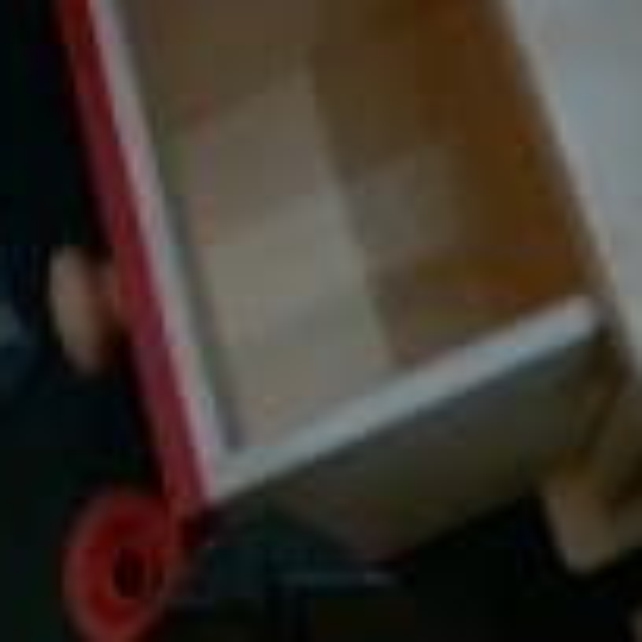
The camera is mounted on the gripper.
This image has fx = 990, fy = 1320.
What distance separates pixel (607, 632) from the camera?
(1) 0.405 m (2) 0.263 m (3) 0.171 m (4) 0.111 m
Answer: 2
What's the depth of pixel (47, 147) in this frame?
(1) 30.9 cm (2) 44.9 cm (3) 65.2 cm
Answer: 1
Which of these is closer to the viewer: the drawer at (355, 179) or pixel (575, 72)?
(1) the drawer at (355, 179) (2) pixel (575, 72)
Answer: 2
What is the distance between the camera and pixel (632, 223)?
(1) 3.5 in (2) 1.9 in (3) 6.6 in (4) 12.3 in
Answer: 3
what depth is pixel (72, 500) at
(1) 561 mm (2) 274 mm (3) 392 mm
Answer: 2
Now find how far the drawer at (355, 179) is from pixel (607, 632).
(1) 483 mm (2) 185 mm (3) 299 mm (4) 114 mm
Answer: 4
